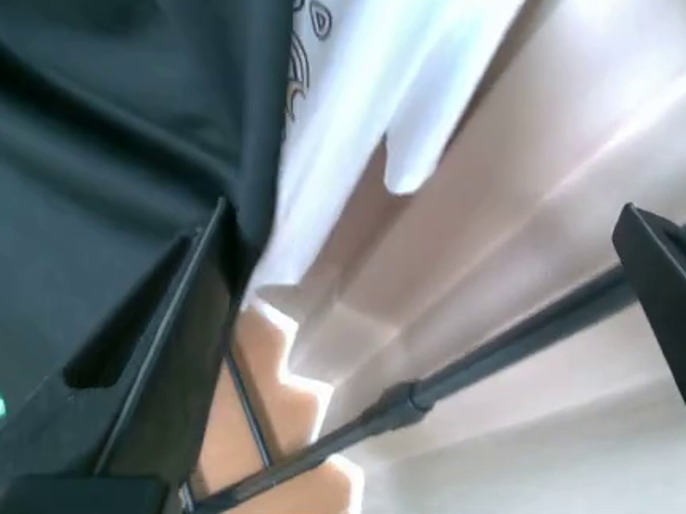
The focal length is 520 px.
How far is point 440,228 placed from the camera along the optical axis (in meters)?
0.673

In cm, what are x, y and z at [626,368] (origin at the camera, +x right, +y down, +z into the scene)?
(28.9, 11.5, 50.4)

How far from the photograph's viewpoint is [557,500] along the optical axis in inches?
26.98

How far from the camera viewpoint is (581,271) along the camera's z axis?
50.5 centimetres

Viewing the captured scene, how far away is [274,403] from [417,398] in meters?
0.838

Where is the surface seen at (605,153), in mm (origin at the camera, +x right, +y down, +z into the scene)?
(226, -89, 423)

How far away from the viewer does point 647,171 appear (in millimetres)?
398

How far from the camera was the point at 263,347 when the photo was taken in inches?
47.17

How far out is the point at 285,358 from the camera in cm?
121.3

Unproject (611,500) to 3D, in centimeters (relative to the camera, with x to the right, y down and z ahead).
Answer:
(32.1, 29.2, 59.0)

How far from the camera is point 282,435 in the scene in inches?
45.16

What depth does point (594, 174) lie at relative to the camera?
0.442 metres

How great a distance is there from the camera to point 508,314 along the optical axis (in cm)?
63.7
